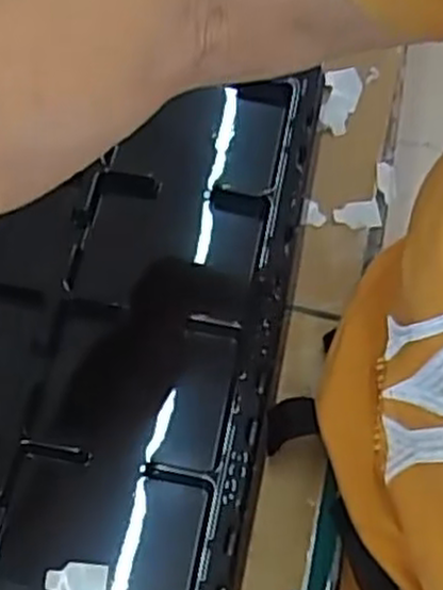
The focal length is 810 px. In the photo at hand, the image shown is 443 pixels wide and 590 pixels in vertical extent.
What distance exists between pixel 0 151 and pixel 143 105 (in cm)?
6.9

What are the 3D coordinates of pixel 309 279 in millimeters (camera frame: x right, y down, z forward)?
(50, -7, 476)

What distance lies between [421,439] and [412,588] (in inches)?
2.32

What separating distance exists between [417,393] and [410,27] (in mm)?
134

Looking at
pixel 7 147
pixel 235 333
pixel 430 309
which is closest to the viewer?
pixel 7 147

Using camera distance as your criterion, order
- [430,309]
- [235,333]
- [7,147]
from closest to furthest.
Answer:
[7,147], [430,309], [235,333]

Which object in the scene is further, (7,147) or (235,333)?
(235,333)

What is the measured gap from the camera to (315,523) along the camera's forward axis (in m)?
0.398

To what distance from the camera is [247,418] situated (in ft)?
1.260

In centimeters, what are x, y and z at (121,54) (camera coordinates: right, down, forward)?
(-3.5, -8.2, 28.9)

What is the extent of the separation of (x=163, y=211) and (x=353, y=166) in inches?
5.38

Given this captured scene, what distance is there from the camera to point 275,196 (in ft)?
1.463

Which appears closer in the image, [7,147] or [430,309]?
[7,147]

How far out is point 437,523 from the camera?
30.2 cm

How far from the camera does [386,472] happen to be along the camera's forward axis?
33.9 cm

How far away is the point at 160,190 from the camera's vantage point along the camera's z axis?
1.512 ft

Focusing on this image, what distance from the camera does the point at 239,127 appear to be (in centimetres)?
45.9

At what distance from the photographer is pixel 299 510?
1.328ft

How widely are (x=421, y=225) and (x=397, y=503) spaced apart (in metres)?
0.113

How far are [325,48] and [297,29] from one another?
0.019 meters

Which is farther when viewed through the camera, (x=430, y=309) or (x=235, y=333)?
(x=235, y=333)

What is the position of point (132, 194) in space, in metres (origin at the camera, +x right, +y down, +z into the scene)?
(-0.050, -0.054, 0.455)

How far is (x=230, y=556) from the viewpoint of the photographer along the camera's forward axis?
0.355m
